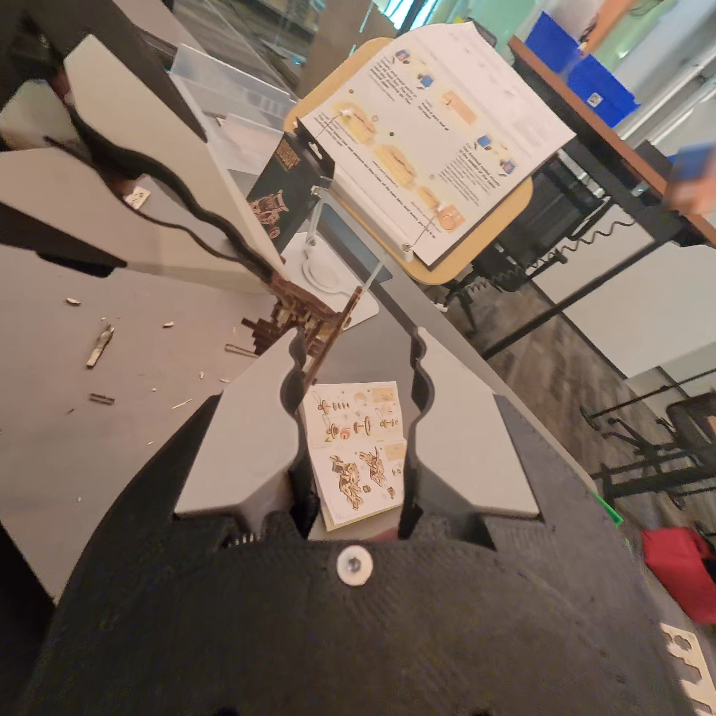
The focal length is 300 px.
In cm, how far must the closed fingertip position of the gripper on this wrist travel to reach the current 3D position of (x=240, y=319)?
31.6

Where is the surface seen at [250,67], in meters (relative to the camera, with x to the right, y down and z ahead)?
(-0.982, -2.649, 2.741)

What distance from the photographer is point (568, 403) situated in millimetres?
2645

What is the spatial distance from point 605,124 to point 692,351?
13.488ft

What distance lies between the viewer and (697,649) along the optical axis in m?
0.342

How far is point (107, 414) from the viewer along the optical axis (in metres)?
0.280

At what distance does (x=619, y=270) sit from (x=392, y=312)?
5.533ft

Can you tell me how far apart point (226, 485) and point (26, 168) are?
0.123 m

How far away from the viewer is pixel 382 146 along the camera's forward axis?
43.7 cm

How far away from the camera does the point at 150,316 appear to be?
0.352 m

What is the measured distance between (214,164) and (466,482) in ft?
0.486

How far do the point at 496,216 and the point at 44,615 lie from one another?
0.612 m

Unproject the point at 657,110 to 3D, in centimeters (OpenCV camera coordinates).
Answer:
(294.0, -242.7, 295.1)

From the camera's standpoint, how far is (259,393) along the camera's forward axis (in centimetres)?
9.1

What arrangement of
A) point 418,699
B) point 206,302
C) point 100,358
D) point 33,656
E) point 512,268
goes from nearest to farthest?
point 418,699 → point 33,656 → point 100,358 → point 206,302 → point 512,268

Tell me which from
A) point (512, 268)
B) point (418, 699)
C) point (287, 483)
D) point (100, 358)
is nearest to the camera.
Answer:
point (418, 699)

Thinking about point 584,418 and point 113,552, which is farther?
point 584,418

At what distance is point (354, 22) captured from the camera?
2.657 metres

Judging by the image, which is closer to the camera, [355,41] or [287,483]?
[287,483]

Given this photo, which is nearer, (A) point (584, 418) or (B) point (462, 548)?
(B) point (462, 548)

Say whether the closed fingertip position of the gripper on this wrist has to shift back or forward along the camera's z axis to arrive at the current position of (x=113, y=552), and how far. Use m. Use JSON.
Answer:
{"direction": "back", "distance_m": 0.098}

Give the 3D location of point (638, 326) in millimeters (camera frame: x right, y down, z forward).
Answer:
(3463, -394, 3712)

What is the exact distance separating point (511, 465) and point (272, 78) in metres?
4.000

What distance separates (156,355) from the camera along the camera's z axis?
33.2 centimetres

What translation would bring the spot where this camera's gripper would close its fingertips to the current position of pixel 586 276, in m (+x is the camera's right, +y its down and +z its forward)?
(2.856, -0.998, 3.598)

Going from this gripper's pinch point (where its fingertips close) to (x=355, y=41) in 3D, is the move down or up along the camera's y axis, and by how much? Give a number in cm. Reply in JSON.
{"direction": "up", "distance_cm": 285.3}

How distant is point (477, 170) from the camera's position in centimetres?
43.9
